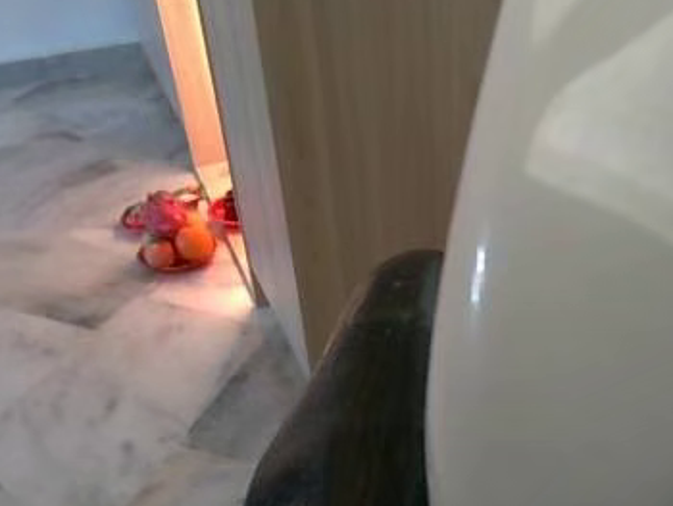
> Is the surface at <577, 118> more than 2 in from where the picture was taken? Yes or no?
Yes.
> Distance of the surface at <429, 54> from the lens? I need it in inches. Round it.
~35 in.
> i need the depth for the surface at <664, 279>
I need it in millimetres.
~63 mm.
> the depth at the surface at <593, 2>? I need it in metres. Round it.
~0.07 m.
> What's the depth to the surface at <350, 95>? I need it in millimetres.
~898 mm.
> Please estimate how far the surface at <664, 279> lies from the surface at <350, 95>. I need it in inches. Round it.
~34 in.
